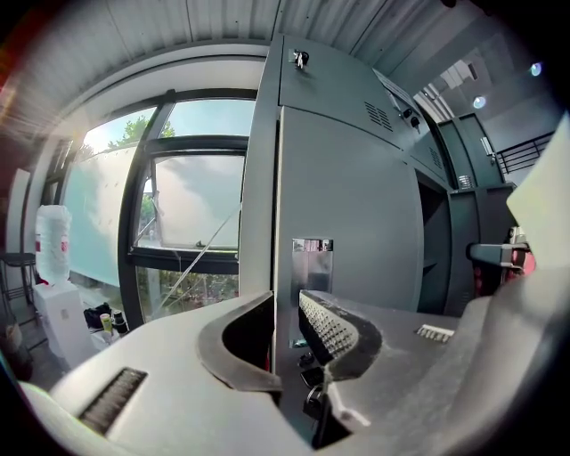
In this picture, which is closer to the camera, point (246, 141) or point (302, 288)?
point (302, 288)

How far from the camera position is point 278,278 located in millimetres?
124

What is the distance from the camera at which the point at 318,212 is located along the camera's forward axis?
0.139 metres

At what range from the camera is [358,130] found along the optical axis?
0.174 metres

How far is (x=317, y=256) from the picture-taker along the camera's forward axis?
134mm

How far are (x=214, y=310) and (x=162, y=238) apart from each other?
4.062ft

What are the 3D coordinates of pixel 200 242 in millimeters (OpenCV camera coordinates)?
(-648, 122, 954)

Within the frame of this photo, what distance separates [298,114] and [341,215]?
14.7 centimetres

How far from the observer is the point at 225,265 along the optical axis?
758 mm

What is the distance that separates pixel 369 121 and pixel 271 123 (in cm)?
18.9

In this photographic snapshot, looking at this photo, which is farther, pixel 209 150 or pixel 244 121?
pixel 244 121

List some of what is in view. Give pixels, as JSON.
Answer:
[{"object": "key", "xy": [313, 394]}]

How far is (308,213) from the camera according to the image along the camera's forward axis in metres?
0.137

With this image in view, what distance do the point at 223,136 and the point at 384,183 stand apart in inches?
41.87

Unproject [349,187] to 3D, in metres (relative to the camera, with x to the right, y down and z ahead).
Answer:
(0.080, -0.048, 0.151)

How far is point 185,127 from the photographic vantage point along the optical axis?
2.743ft

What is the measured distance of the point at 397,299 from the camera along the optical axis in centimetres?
14.9

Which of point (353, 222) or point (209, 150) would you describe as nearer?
point (353, 222)
